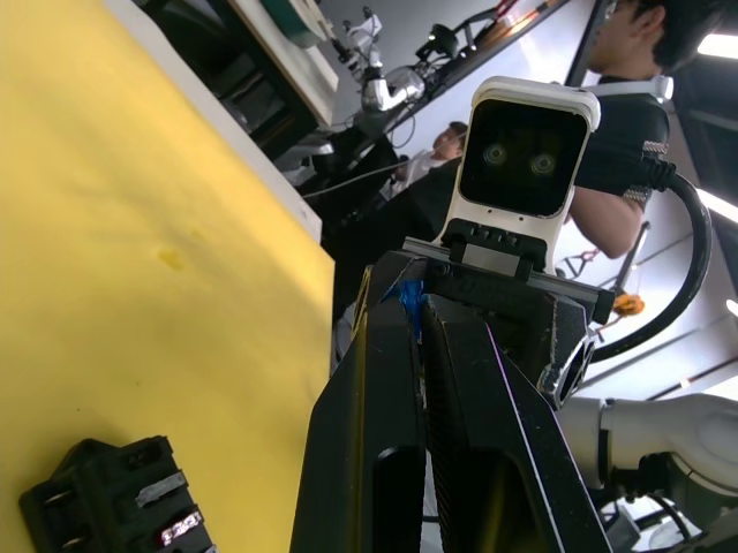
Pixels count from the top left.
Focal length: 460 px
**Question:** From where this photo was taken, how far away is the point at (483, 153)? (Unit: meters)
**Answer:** Around 0.175 meters

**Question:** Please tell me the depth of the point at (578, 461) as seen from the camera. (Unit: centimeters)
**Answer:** Around 33.4 centimeters

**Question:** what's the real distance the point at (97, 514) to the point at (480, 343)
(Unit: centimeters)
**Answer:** Around 15.8 centimeters

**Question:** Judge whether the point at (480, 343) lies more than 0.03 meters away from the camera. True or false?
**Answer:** True

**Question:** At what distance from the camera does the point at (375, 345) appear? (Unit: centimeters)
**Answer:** Around 7.2 centimeters

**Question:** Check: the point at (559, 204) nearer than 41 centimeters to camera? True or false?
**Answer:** True

